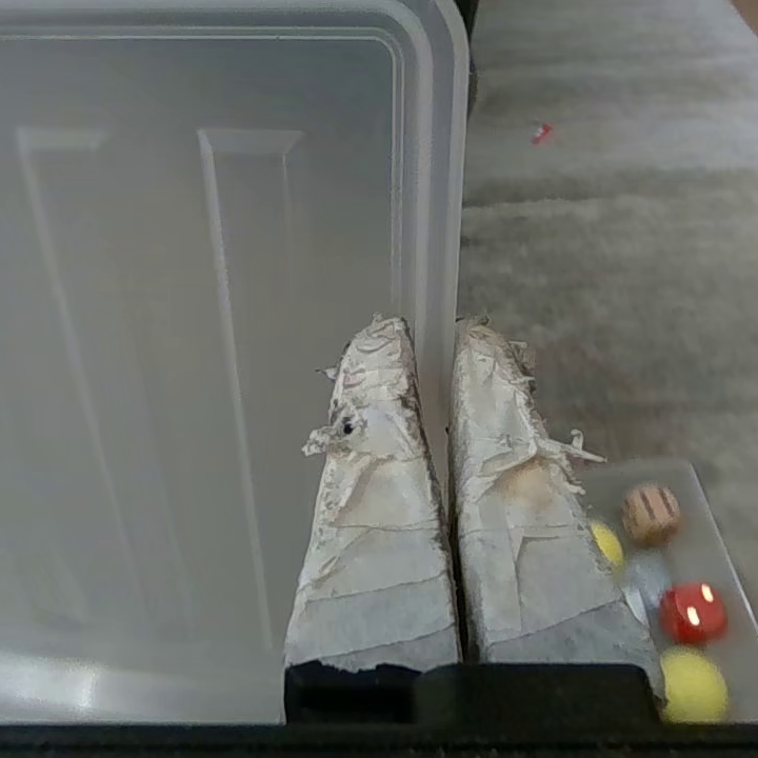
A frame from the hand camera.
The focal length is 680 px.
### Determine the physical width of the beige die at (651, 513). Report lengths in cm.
Roughly 5.9 centimetres.

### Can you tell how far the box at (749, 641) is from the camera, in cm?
Maybe 63.0 centimetres.

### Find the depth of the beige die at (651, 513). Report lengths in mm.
Somewhere near 716 millimetres.

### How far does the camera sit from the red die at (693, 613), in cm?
65.5 centimetres or so.

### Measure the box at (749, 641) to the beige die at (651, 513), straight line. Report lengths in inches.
Around 5.8 inches.

